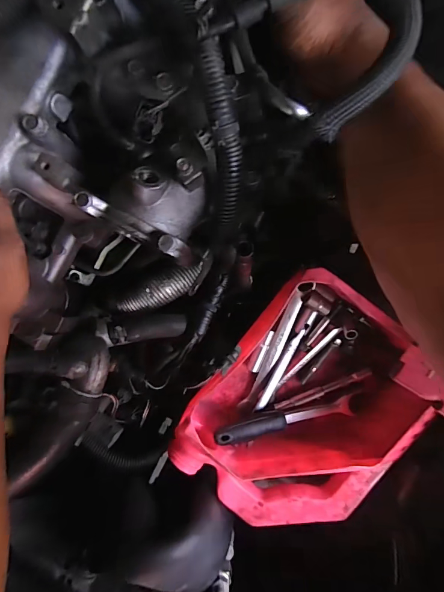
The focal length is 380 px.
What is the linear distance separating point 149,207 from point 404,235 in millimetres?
165

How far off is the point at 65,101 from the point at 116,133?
52 millimetres

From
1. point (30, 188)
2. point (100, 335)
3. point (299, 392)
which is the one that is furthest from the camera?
point (299, 392)

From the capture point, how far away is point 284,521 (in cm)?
42.1

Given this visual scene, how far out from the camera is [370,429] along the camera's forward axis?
471mm

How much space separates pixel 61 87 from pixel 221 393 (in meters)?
0.372

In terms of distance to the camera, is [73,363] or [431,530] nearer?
[73,363]

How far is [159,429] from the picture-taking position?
0.505m

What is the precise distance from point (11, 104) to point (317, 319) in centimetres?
37.0

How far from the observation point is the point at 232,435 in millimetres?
441

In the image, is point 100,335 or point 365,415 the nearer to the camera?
point 100,335

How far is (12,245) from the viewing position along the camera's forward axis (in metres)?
0.254

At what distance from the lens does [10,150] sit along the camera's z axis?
10.64 inches

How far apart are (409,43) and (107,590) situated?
25.81 inches

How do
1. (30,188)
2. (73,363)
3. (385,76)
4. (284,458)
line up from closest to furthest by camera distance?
(385,76) → (30,188) → (73,363) → (284,458)

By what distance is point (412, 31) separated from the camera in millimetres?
196

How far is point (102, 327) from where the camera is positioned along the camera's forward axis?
38.9cm

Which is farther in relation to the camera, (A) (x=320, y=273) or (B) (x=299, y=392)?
(B) (x=299, y=392)

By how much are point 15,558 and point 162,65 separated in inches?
19.50

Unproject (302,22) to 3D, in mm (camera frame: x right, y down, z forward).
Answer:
(59, -202, 279)

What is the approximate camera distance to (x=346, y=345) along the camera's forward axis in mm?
461

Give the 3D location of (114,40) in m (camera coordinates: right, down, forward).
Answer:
(-0.077, -0.183, 0.271)

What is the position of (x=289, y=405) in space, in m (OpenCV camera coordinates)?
(0.084, 0.137, 0.469)
